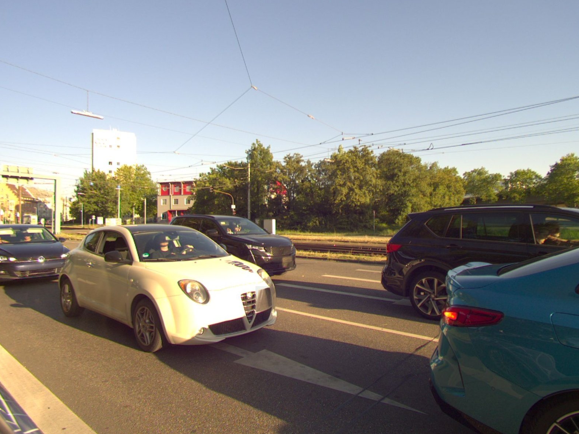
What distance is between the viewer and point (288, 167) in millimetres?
55295

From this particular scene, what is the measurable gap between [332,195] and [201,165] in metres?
24.8

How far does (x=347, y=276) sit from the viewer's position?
9958 millimetres

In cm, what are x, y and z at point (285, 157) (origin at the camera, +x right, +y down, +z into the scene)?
(-56, -909, 5724)

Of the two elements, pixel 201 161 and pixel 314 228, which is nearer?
pixel 201 161

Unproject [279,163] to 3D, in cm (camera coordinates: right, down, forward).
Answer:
(-154, -788, 5609)

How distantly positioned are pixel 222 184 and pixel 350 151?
23676 mm

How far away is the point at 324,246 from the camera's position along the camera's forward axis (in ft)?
76.0

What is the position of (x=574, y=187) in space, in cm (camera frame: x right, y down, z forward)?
(5538, -559, 7092)

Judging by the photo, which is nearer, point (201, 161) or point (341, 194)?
point (201, 161)

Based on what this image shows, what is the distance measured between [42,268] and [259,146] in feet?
178

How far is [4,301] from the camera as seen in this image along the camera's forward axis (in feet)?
23.5

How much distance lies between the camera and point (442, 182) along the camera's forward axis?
59.1 metres

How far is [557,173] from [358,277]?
81.5 meters

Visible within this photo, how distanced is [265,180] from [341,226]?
55.9ft

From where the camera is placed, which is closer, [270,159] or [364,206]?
[364,206]

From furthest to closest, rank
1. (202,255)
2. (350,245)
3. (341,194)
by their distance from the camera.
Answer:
1. (341,194)
2. (350,245)
3. (202,255)

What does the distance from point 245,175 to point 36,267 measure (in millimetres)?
57212

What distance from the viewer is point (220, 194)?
62.6 m

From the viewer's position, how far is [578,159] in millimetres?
72397

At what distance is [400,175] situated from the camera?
160 feet

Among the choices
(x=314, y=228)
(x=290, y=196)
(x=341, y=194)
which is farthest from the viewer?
(x=290, y=196)

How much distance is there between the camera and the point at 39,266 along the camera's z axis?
879cm
